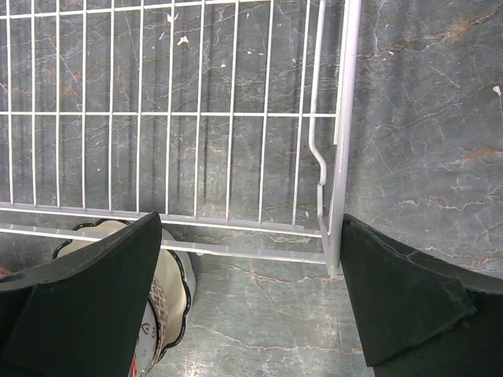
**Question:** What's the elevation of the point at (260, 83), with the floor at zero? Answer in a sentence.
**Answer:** Its height is 0 mm.

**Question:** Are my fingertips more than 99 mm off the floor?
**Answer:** yep

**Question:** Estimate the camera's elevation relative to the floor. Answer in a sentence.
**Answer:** It's 278 mm up.

